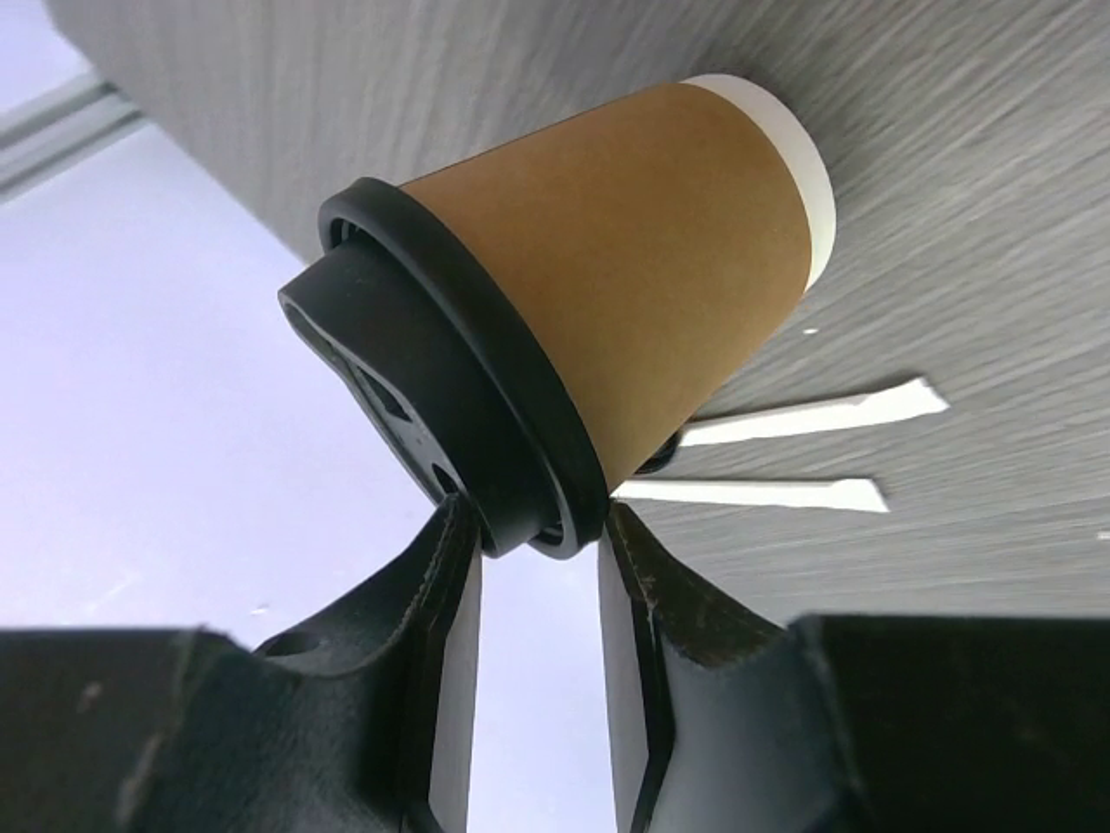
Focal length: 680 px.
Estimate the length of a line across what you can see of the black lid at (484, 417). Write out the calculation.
True span ≈ 7.8 cm
Edge pixels: (321, 214), (586, 543)
Span in the image = √((586 - 321)² + (543 - 214)²) = 422 px
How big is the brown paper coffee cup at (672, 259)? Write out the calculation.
True span ≈ 6.1 cm
Edge pixels: (575, 118), (743, 361)
Span in the image = √((743 - 575)² + (361 - 118)²) = 295 px
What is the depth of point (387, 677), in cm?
5.2
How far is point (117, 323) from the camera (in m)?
0.417
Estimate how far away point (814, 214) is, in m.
0.156
